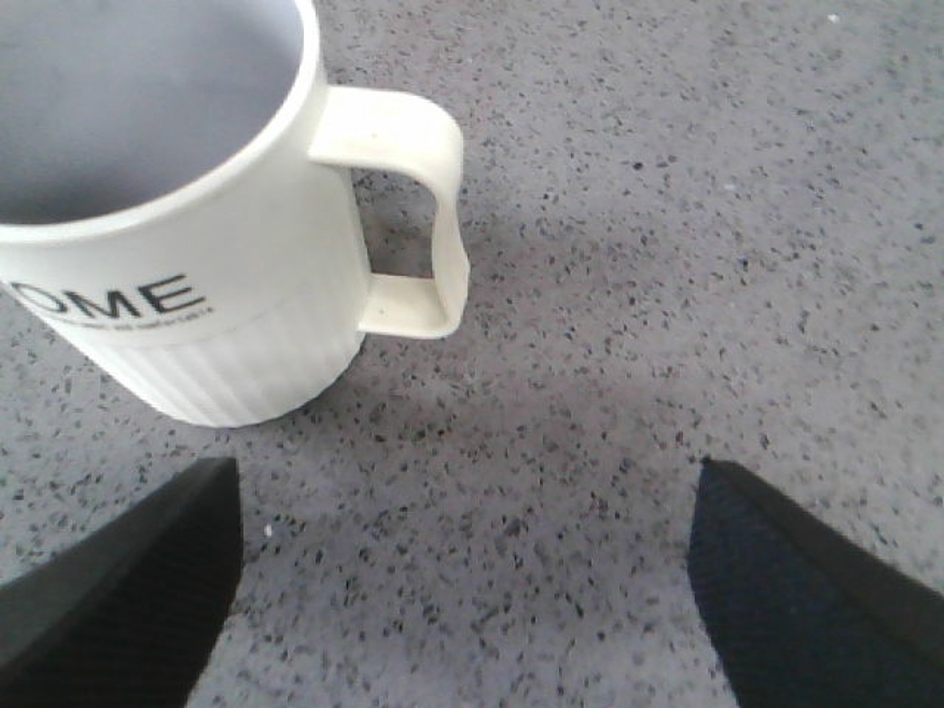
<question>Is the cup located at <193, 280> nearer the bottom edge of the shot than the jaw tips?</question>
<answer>no</answer>
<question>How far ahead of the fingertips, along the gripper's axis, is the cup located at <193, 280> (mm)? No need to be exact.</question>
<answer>31</answer>
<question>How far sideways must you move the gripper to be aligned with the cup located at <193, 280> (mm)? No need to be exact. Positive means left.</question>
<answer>+54</answer>
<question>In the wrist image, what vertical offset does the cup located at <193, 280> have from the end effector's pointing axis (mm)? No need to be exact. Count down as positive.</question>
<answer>-33</answer>
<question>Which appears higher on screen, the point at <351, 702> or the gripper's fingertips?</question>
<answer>the gripper's fingertips</answer>
